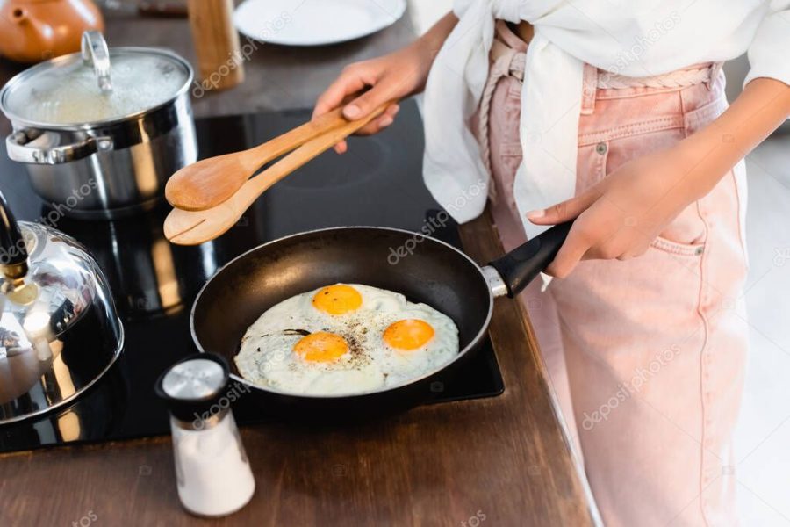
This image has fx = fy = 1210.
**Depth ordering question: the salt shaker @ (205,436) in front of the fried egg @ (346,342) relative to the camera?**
Yes

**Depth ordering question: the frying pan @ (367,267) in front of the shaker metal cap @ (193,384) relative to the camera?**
No

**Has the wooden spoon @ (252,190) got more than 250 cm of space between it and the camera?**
No

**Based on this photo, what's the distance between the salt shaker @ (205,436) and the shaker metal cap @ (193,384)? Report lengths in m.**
0.041 m

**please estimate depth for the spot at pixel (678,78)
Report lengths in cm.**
104.6 cm

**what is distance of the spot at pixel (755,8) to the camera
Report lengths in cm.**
100.3 cm

